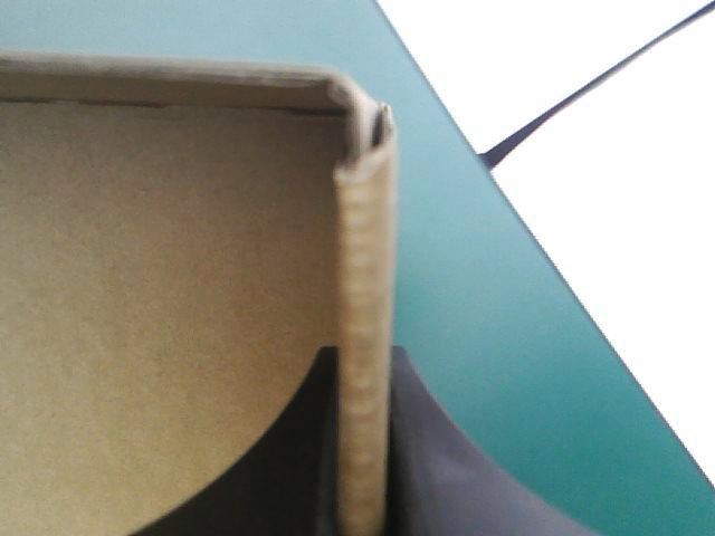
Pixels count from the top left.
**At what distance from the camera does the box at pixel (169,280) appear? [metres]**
0.154 m.

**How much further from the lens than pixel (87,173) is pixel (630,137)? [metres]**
0.148 m.

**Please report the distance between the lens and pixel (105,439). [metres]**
0.167 m.

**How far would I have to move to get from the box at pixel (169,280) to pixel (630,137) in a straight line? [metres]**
0.254 m.

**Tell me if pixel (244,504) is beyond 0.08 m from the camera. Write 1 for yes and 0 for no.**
0

